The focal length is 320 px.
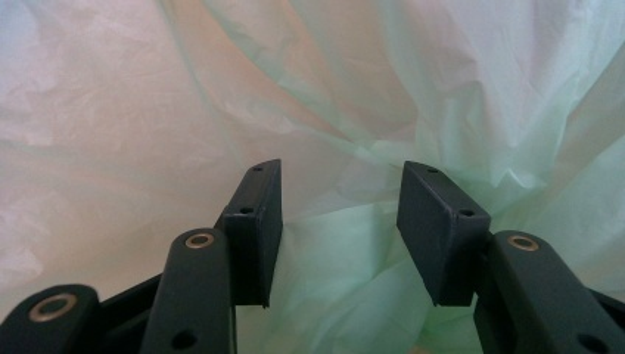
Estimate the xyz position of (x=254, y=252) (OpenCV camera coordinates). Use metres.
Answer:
(-0.014, 0.018, 0.078)

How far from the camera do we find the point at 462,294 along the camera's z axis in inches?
3.17

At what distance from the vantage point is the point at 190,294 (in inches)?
2.23

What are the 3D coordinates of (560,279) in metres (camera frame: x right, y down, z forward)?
(0.047, 0.020, 0.061)

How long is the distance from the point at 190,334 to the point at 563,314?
0.06 meters

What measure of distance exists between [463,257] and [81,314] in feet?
0.26

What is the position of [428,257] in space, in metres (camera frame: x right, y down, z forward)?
(0.032, 0.022, 0.088)

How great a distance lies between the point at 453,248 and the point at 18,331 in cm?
8.5

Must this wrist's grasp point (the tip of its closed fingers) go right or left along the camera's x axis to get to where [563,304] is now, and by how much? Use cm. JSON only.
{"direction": "right", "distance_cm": 3.4}

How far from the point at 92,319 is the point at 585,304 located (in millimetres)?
86

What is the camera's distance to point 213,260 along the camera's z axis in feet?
0.22

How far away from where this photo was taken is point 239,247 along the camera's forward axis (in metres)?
0.08

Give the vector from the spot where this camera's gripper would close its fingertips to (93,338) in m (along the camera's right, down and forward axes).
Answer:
(-0.049, 0.021, -0.057)

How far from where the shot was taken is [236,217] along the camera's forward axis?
0.08 metres

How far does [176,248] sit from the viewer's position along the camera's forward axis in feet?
0.23

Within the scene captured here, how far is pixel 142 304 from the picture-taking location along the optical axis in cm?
6.8

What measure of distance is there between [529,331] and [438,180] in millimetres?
49

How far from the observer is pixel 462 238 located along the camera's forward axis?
2.99 inches

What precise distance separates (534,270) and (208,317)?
0.06m

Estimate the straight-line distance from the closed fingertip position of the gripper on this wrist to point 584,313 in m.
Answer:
0.07

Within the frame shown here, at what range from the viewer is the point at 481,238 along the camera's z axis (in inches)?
2.99
